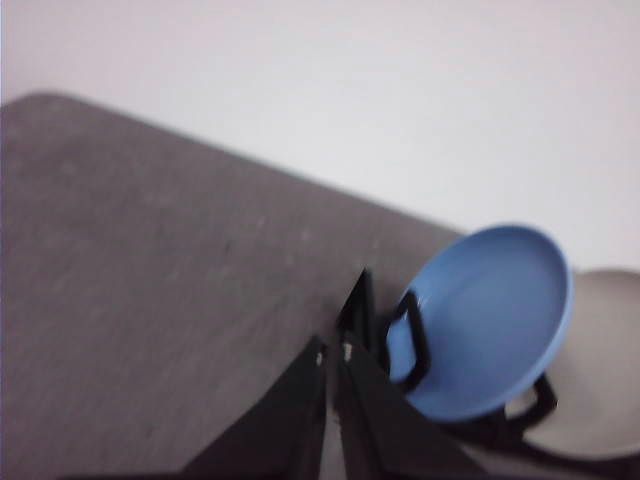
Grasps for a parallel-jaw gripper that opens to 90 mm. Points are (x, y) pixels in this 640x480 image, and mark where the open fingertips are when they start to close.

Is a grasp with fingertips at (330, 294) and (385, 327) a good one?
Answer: Yes

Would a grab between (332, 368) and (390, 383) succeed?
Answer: No

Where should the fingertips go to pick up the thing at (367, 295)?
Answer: [[335, 302], [382, 337]]

